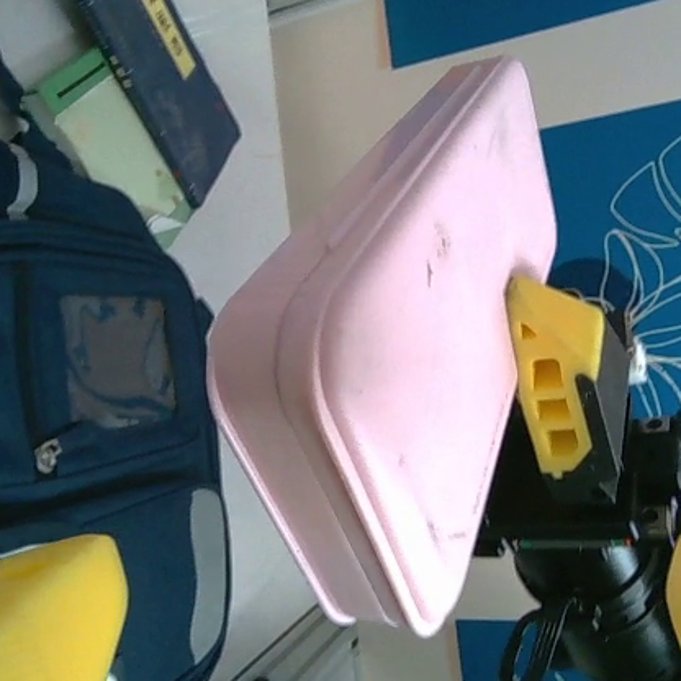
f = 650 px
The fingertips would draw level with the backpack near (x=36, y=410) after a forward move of 190 mm.
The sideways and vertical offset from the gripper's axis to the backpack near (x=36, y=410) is 174 mm to the left and 105 mm down.
